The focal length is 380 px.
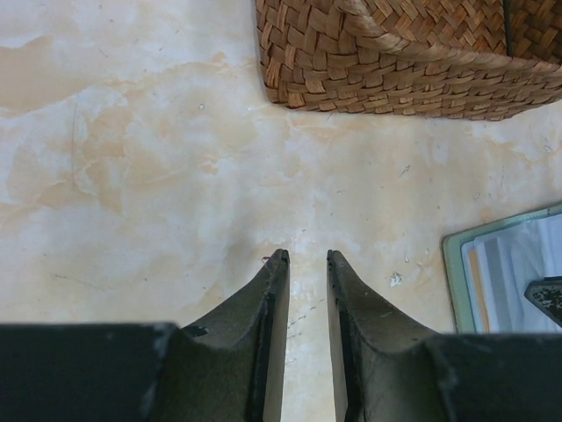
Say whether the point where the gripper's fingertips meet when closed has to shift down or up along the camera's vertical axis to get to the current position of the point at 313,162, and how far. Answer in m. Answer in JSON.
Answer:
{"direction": "up", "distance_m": 0.045}

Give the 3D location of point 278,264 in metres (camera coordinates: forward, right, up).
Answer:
(0.130, -0.001, -0.018)

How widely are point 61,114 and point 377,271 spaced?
169 millimetres

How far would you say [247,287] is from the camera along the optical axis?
0.341ft

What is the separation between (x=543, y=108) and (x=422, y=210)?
0.145m

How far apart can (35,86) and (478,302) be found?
257 mm

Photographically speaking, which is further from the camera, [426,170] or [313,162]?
[426,170]

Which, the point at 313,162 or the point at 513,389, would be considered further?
the point at 313,162

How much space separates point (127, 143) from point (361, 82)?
10.3cm

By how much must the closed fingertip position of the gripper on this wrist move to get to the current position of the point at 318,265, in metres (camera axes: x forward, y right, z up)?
(0.049, 0.009, -0.009)

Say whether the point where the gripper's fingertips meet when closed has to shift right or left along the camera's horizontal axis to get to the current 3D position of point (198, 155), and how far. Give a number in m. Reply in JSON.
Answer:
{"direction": "left", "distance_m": 0.048}

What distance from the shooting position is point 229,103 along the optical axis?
184mm

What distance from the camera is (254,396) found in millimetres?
84

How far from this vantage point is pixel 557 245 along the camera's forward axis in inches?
10.24

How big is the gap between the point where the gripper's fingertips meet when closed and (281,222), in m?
0.045

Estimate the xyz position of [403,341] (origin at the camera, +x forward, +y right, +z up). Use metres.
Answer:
(0.065, 0.022, -0.023)

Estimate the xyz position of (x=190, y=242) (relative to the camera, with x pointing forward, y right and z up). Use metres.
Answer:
(0.175, -0.041, -0.014)

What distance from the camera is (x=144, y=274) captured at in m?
0.167

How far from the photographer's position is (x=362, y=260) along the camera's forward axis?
0.208m

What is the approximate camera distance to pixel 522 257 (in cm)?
24.5

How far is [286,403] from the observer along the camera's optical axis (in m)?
0.188

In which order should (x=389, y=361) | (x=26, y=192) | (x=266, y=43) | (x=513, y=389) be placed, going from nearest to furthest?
(x=513, y=389), (x=389, y=361), (x=26, y=192), (x=266, y=43)

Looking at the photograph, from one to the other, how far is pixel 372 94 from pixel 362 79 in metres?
0.022

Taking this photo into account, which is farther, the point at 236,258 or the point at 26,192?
the point at 236,258

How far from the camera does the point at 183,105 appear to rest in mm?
176

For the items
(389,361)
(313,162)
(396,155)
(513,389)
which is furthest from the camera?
(396,155)
